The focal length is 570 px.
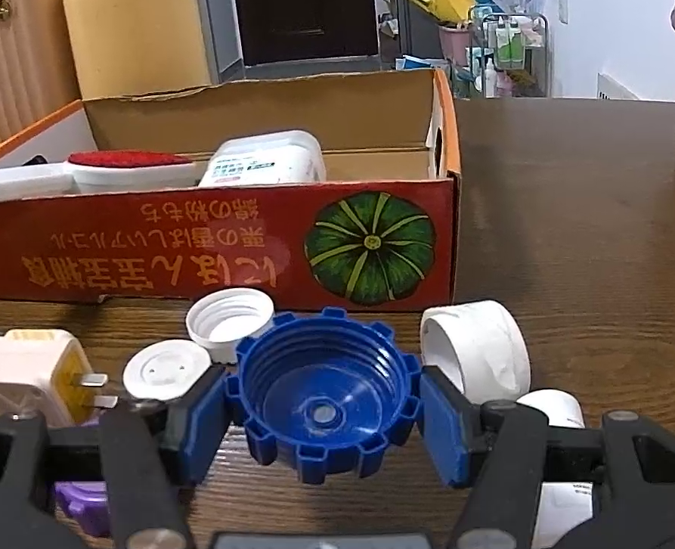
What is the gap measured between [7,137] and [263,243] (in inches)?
17.23

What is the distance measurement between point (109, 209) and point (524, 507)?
0.783 feet

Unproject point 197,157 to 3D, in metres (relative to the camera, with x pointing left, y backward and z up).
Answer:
(0.124, -0.481, 0.103)

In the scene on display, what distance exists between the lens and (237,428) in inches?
8.50

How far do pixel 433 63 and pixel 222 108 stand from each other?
2501mm

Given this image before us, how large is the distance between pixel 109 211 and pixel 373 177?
215mm

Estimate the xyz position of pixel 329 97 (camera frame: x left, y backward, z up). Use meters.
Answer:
(0.006, -0.438, 0.142)

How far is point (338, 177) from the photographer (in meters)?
0.423

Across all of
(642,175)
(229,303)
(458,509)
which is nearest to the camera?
(458,509)

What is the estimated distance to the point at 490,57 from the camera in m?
1.866

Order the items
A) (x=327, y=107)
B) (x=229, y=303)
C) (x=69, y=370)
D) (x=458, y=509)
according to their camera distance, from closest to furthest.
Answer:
(x=458, y=509) → (x=69, y=370) → (x=229, y=303) → (x=327, y=107)

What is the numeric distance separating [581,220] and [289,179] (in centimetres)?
19.0

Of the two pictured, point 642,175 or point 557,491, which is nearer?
point 557,491

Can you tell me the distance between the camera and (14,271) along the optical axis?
292mm

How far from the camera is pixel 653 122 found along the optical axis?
19.64 inches

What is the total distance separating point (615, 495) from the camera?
72 millimetres

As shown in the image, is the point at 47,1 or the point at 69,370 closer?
the point at 69,370

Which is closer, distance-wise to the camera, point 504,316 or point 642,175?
point 504,316

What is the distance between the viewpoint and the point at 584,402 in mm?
209

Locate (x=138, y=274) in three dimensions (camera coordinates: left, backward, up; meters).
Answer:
(0.103, -0.279, -0.001)

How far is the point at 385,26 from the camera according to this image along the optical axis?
3.593 m

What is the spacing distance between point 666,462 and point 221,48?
4.407m

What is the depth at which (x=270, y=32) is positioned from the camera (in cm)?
431.7
